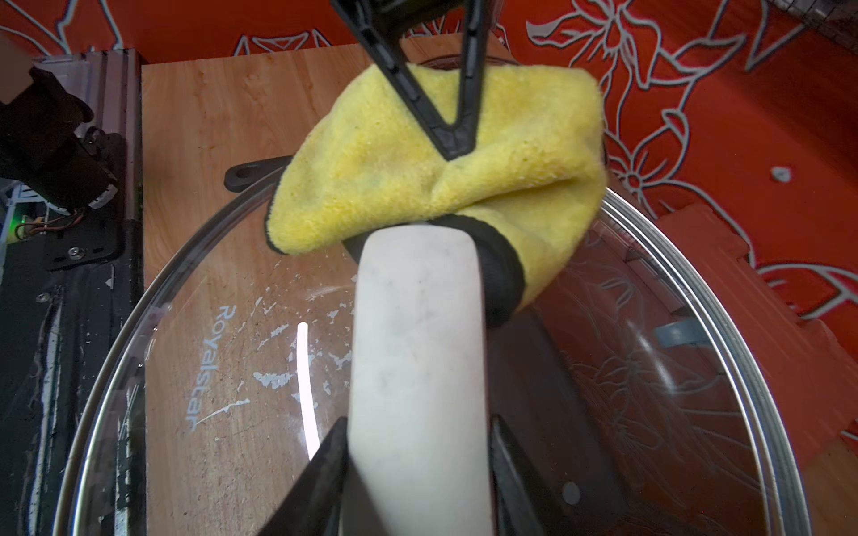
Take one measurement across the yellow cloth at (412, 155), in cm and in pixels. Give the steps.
Physical size ≈ 14.2 cm
Endpoints: (310, 133), (601, 198)
Apparent size = √((601 - 310)² + (198 - 133)²) = 298 px
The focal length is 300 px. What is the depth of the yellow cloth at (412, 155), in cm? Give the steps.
Distance from the camera = focal length × physical size / apparent size = 300 × 14.2 / 298 = 14.3 cm
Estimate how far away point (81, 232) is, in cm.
35.5
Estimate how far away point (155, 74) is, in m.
0.509
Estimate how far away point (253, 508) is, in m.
0.262
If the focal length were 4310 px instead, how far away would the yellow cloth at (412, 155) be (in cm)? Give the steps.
Distance from the camera = focal length × physical size / apparent size = 4310 × 14.2 / 298 = 205.4 cm
